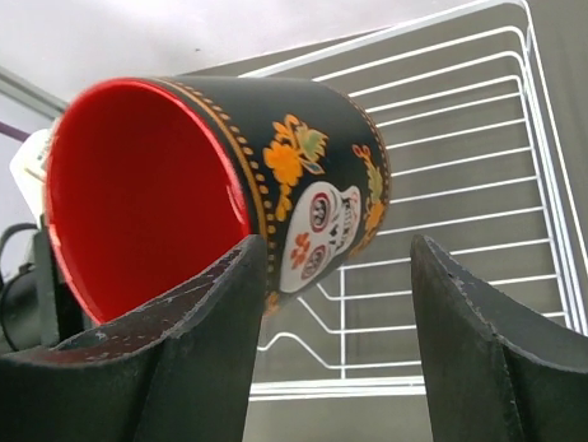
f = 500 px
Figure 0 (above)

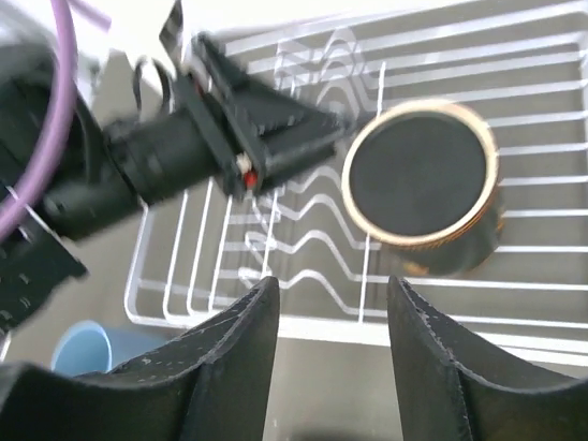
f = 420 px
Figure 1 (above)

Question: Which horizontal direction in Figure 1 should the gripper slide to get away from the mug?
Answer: Left.

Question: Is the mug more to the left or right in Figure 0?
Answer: Left.

